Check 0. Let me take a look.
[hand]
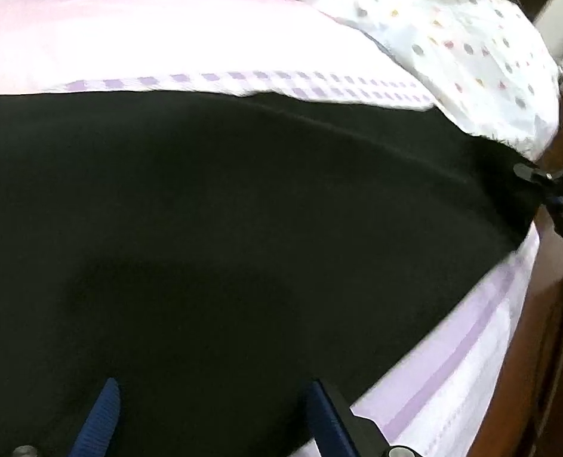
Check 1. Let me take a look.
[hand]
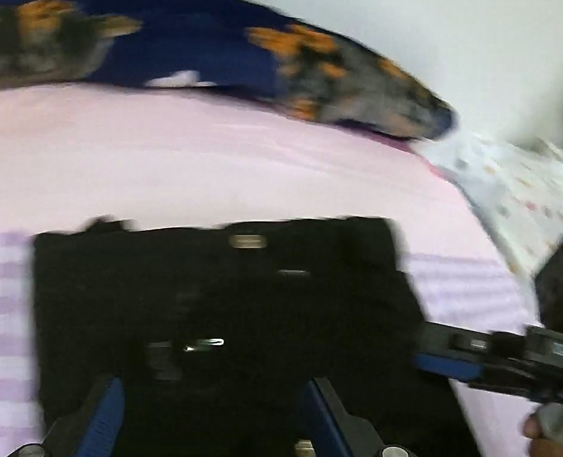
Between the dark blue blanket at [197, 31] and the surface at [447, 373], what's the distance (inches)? 16.1 inches
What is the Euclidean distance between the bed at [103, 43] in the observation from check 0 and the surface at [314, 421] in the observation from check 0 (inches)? 12.0 inches
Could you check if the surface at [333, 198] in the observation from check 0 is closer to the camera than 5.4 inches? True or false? false
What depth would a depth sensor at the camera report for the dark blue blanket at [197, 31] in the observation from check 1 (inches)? 14.4 inches
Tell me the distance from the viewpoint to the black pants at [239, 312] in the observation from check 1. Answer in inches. 8.3 inches
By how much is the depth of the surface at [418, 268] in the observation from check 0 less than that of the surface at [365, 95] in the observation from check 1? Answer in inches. 11.5 inches
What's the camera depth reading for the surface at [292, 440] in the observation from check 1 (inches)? 6.9 inches
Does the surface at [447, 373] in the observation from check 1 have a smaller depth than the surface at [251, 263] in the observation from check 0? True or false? false
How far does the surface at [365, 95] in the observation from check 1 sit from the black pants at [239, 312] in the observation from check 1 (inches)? 17.0 inches
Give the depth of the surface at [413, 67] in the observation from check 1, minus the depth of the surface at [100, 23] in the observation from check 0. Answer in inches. 16.5 inches
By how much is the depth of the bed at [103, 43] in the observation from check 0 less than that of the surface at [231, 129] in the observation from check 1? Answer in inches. 6.2 inches
